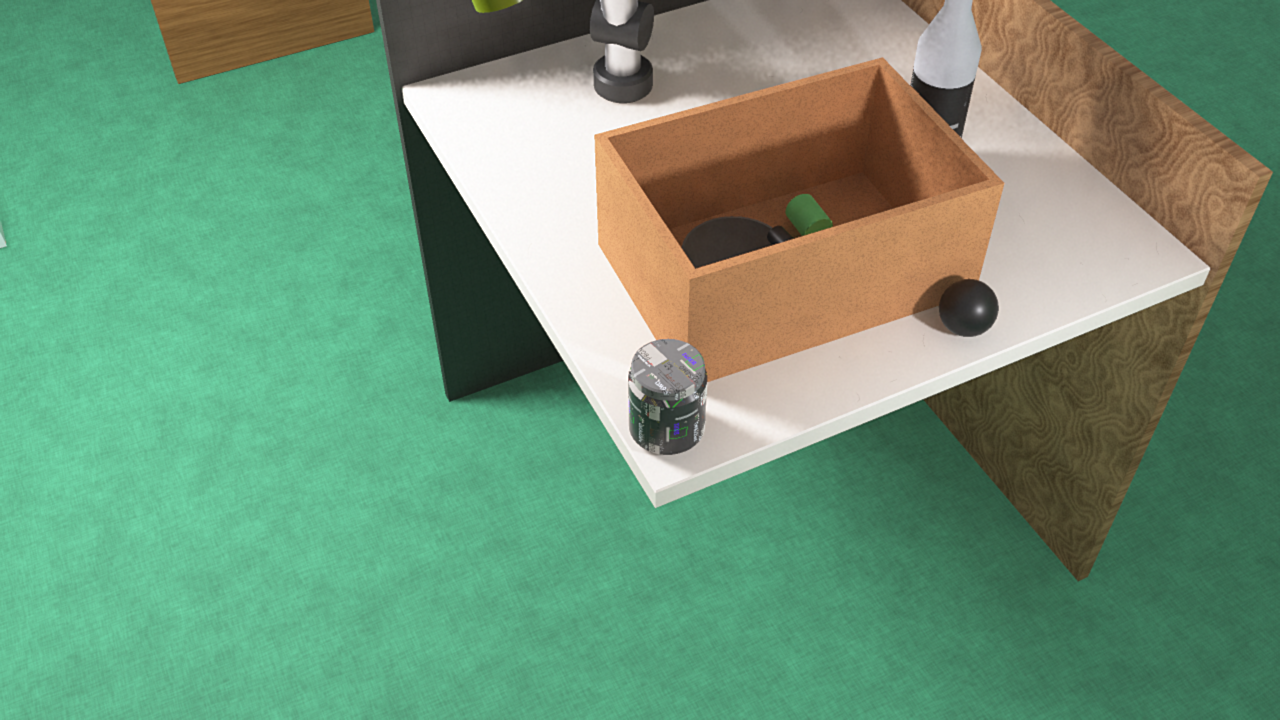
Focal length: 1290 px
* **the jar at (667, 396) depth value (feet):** 4.3
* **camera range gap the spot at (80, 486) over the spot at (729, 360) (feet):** 2.5
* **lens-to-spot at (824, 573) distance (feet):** 6.8
